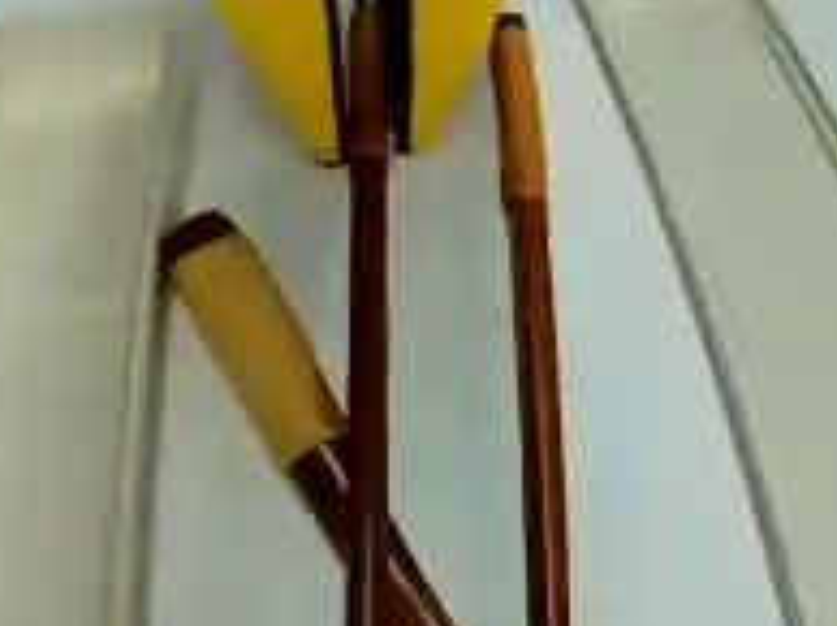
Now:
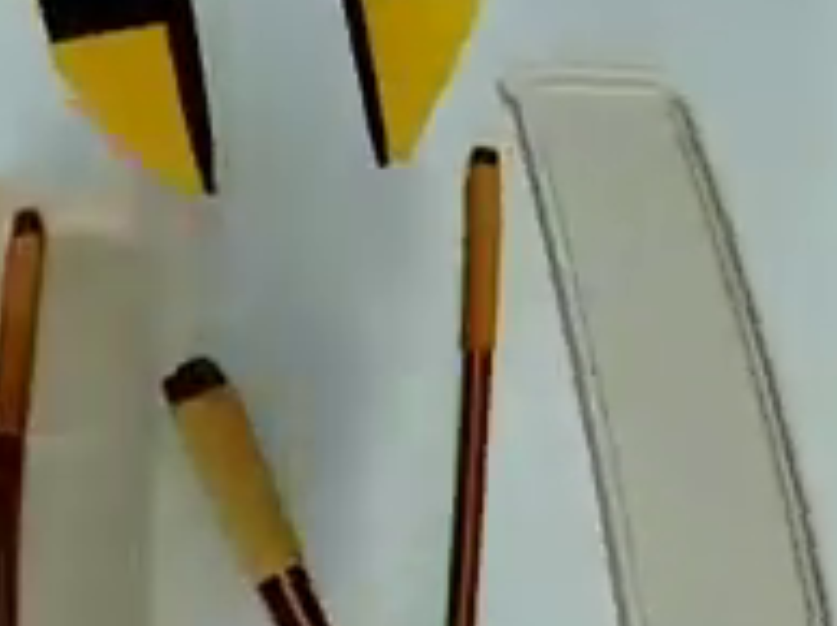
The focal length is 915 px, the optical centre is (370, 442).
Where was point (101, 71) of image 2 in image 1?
moved
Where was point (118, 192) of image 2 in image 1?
[137, 63]
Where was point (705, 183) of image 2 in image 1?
[794, 71]
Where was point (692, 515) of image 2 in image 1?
[830, 396]
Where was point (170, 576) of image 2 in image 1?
[165, 451]
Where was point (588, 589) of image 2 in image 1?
[714, 477]
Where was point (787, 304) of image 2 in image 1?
out of view
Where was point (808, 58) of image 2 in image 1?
out of view
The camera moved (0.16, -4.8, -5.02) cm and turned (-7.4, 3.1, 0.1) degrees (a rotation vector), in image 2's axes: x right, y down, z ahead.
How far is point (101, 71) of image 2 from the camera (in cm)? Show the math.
In image 1: it moved, so can't triangulate
Estimated depth ≈ 14.2 cm
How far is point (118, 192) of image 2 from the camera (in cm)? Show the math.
In image 1: (137, 63)
Lens distortion: too large to triangulate
Estimated depth ≈ 23.5 cm
